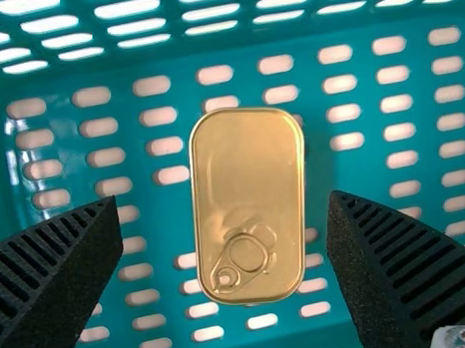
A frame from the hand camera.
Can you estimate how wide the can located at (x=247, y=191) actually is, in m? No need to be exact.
0.06 meters
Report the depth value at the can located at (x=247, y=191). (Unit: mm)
195 millimeters
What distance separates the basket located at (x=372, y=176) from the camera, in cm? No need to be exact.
26 centimeters
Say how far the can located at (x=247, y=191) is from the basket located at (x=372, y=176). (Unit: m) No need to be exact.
0.10 meters
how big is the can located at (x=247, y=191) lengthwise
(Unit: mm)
102 millimeters
